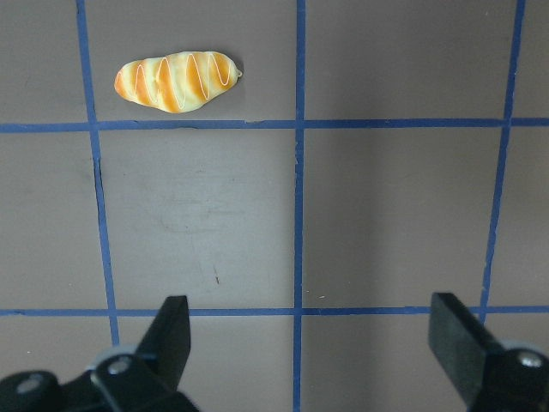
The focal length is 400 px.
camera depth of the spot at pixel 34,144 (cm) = 46.7
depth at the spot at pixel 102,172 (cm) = 47.5
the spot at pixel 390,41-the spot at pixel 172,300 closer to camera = spot at pixel 172,300
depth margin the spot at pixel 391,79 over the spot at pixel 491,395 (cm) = 36.8
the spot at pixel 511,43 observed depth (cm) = 44.1
